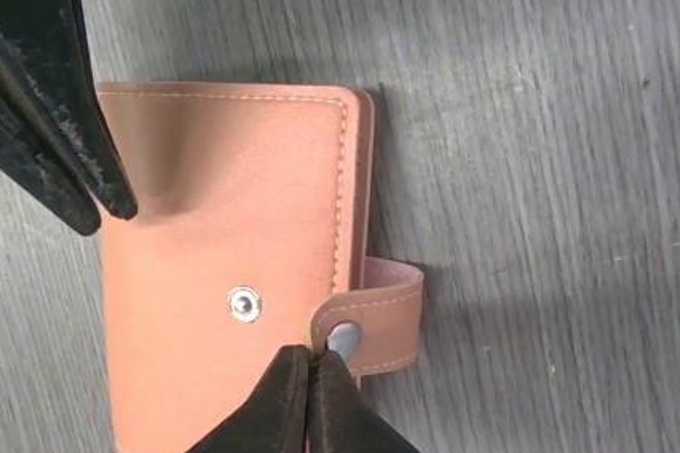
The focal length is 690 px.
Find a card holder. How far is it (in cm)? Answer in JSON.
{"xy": [240, 273], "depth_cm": 17.0}
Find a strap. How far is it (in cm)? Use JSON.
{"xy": [380, 305], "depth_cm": 15.6}
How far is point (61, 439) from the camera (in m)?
0.233
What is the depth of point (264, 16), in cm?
17.7
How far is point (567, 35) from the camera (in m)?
0.152
